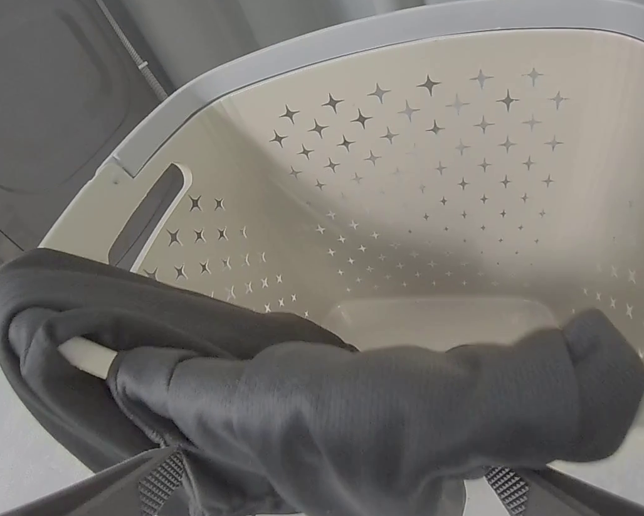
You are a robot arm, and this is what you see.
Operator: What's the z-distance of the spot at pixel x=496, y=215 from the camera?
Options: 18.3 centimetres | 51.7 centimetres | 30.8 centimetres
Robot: 30.8 centimetres
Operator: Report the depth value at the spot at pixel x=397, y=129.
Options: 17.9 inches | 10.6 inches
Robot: 10.6 inches
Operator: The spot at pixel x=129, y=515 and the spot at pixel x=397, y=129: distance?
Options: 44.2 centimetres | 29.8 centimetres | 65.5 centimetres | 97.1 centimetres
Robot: 29.8 centimetres
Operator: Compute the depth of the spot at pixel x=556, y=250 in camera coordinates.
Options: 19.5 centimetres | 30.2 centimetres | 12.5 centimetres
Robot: 30.2 centimetres
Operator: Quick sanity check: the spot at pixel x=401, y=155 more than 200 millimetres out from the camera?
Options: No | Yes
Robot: Yes
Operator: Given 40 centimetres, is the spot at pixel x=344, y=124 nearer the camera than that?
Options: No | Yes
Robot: Yes
